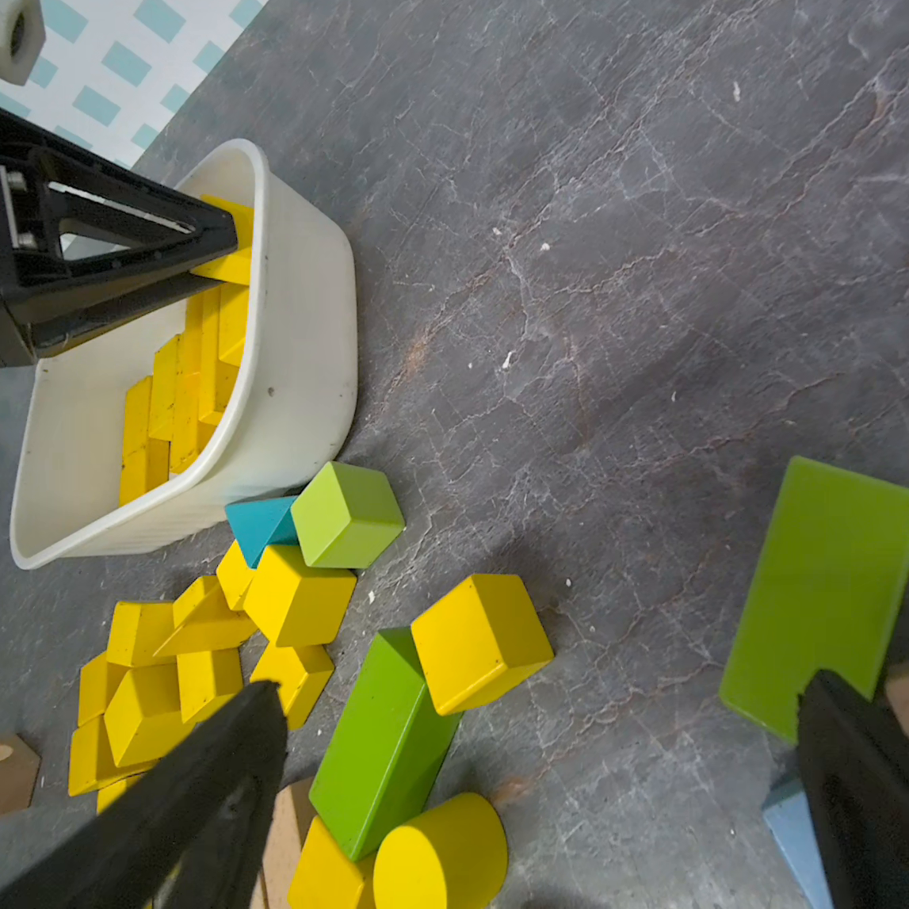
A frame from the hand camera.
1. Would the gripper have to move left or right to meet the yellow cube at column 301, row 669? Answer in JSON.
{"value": "left"}
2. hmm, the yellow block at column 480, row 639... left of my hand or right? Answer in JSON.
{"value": "left"}
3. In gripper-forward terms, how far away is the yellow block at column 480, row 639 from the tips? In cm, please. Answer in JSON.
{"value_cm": 5.6}
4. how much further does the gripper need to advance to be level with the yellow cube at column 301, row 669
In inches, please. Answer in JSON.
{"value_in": 3.7}
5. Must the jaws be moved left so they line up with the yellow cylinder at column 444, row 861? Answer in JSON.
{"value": true}
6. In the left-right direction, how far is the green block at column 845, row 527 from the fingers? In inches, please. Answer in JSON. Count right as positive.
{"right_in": 2.7}
